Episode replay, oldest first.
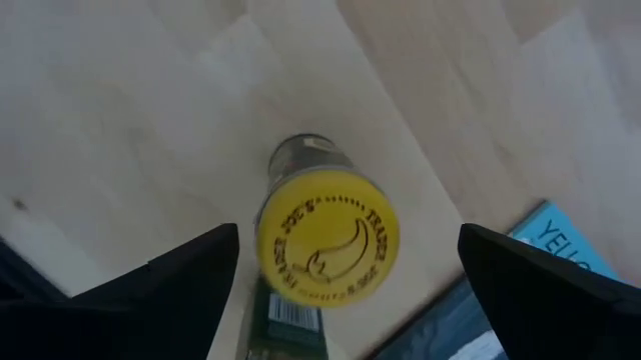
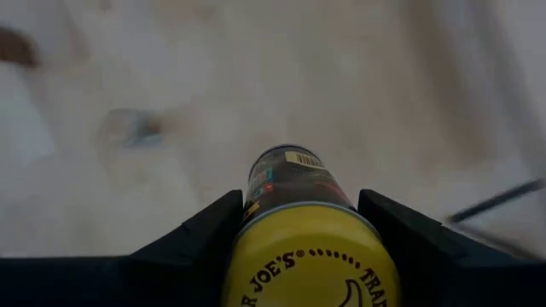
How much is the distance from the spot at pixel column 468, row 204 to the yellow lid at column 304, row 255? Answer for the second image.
about 14.2 in
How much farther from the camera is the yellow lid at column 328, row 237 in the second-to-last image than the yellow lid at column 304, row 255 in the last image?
1.5 in
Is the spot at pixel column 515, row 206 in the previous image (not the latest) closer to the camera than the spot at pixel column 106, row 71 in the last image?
yes
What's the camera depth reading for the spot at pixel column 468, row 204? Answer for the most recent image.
about 13.4 in
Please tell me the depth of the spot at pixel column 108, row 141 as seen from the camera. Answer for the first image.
about 7.4 in
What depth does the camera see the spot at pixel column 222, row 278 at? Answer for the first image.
about 3.7 in
